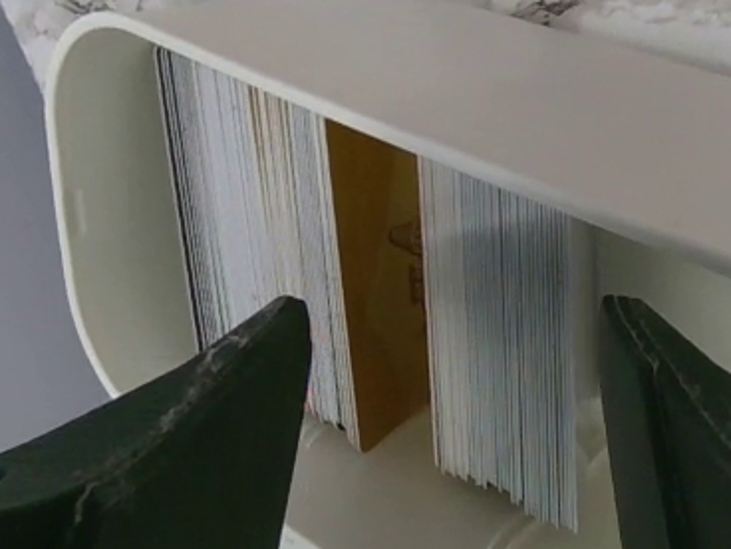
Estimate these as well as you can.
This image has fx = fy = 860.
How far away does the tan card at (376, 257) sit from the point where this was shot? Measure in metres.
0.186 m
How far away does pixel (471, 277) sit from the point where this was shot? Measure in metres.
0.166 m
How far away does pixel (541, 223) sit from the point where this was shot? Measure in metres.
0.150 m
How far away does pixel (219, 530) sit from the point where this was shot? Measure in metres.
0.102 m
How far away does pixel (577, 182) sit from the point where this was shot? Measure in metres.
0.115 m
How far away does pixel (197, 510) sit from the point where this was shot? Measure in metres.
0.095 m
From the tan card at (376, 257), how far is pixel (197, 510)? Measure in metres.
0.097 m
